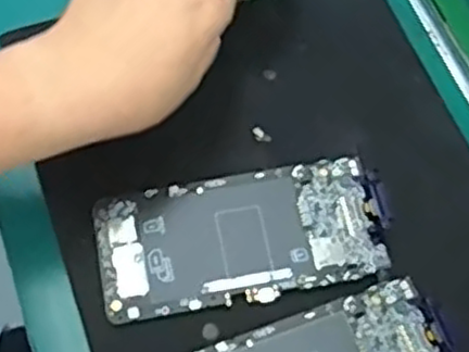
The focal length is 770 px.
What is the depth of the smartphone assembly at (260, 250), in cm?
43.6
